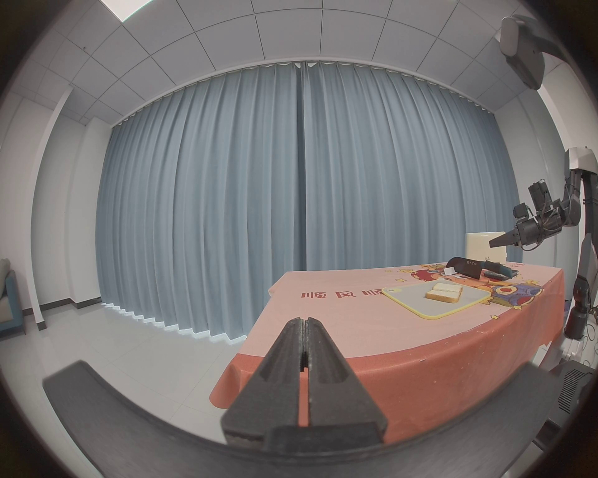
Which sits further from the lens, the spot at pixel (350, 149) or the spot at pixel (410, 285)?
That would be the spot at pixel (350, 149).
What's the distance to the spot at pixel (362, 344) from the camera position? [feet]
Around 0.6 feet.
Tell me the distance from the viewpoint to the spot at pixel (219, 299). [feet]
Roughly 4.2 feet from the viewpoint.
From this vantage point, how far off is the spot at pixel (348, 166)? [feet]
Its depth is about 4.0 feet.
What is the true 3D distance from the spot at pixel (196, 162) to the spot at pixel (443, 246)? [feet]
Roughly 7.9 feet.
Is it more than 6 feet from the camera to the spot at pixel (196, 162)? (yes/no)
No
